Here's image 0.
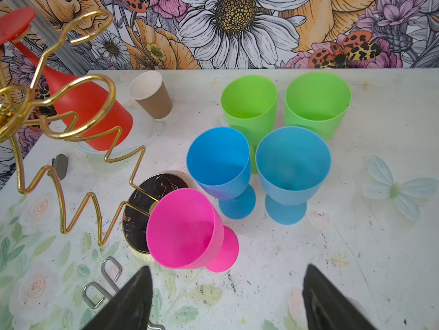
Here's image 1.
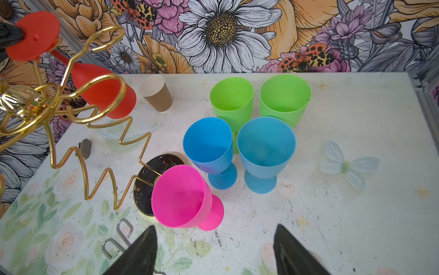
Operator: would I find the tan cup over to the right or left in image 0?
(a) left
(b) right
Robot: a
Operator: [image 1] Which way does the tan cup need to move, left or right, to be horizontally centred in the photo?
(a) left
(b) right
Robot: b
